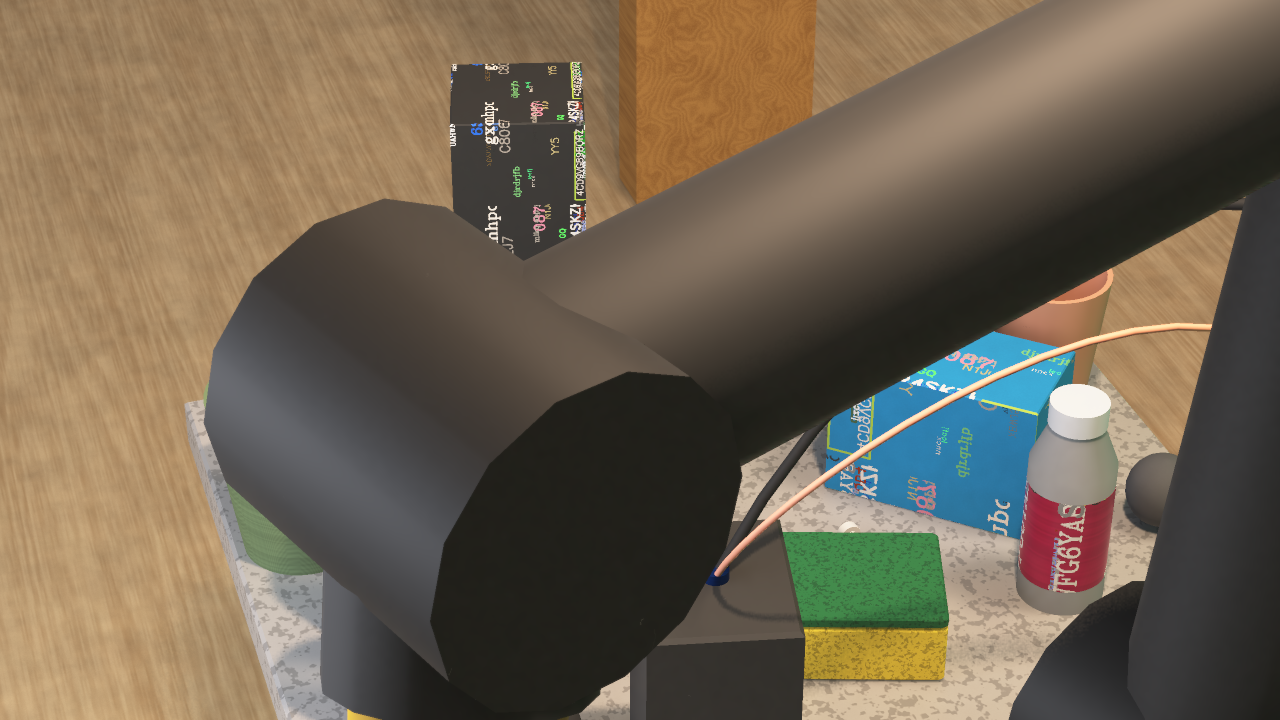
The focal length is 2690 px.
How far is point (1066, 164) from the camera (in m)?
0.77
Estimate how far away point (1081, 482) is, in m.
1.33
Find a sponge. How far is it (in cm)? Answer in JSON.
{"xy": [870, 604], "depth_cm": 132.0}
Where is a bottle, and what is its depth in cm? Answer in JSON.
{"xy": [1068, 504], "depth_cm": 133.8}
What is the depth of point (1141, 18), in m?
0.79
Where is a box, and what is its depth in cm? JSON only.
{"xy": [956, 442], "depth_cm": 141.4}
